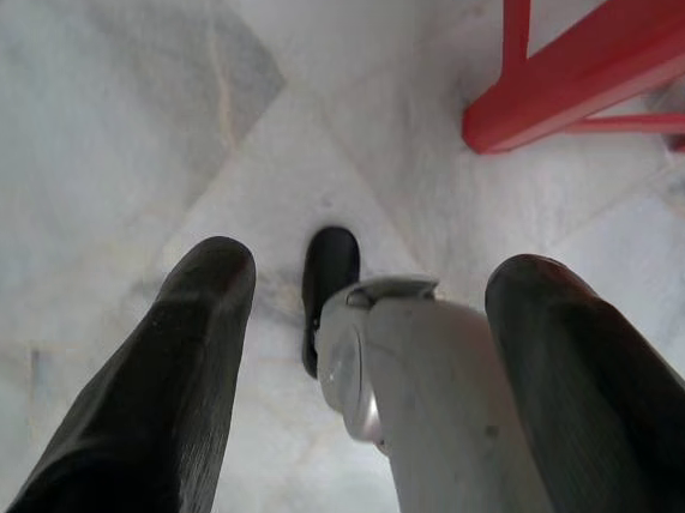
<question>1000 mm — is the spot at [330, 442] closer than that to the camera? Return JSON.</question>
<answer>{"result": true}</answer>
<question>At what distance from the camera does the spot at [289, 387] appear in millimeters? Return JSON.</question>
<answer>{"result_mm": 620}</answer>
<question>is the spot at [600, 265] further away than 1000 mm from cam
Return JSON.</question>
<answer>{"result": false}</answer>
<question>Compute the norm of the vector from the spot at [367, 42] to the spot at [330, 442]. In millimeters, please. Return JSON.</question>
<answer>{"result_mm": 509}</answer>
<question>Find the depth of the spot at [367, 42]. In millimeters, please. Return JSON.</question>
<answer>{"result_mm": 592}</answer>
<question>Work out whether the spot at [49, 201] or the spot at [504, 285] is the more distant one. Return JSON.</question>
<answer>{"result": "spot at [49, 201]"}</answer>
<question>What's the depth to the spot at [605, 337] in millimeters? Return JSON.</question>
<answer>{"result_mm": 70}</answer>
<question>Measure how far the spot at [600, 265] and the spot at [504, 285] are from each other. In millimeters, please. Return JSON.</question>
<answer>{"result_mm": 626}</answer>
